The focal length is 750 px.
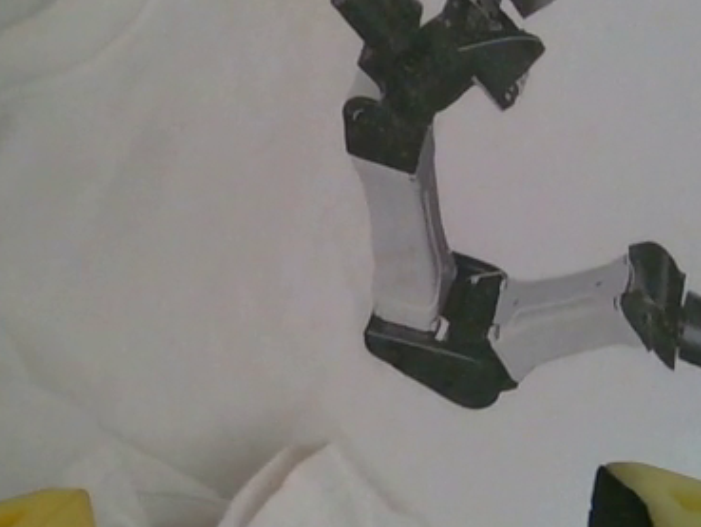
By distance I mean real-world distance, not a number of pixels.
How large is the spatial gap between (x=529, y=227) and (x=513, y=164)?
30mm

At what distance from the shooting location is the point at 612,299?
380mm

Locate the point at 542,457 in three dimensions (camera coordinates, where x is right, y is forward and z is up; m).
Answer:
(0.086, 0.343, -0.087)

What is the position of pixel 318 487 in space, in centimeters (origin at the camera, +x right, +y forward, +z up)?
(-1.1, 26.5, -7.8)

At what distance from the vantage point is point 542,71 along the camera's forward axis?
0.369m

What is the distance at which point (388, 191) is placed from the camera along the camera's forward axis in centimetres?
31.0

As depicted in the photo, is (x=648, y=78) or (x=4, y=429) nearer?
(x=4, y=429)

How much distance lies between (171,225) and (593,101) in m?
0.239

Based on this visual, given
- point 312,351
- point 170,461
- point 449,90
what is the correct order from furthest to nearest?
point 449,90 > point 312,351 > point 170,461

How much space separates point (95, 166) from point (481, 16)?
0.199m

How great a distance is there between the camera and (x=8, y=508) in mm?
81

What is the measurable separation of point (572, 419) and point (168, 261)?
20.8 cm

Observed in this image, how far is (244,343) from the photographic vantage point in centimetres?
27.0

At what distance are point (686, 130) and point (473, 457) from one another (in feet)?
0.784

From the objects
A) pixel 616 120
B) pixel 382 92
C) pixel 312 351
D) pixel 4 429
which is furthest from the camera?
pixel 616 120

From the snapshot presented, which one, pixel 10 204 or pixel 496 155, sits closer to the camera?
pixel 10 204

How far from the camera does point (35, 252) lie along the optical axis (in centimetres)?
23.3

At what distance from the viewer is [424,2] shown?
0.331m

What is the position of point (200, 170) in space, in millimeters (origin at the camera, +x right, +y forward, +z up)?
(-54, 266, 34)

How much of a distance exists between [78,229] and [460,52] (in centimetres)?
19.1

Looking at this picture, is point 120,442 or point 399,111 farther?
point 399,111

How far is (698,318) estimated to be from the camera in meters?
0.418

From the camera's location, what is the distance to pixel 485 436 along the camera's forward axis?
12.85 inches
